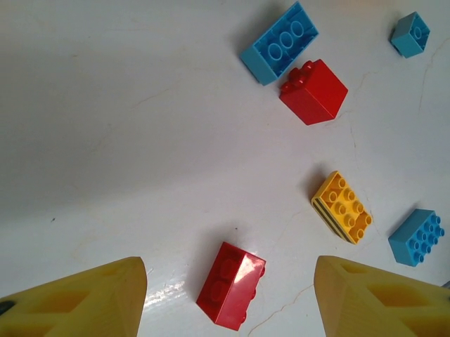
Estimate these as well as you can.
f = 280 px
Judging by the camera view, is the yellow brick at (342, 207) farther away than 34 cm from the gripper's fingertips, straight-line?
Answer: no
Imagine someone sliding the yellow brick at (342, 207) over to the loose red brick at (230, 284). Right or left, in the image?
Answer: left
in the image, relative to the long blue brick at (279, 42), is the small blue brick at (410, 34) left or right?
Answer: right
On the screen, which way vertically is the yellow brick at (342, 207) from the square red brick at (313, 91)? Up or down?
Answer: down
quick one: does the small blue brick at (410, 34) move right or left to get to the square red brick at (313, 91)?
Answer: left
